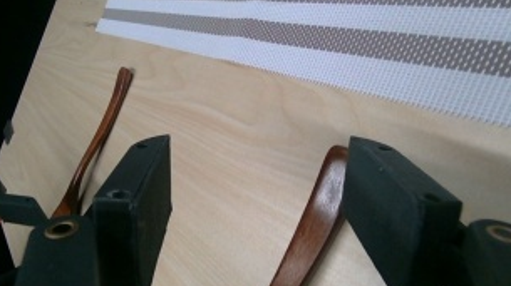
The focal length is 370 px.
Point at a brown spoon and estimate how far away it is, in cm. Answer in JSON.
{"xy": [322, 218], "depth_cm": 13.8}
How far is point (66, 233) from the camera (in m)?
0.066
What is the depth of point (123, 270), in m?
0.073
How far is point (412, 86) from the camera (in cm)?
13.2
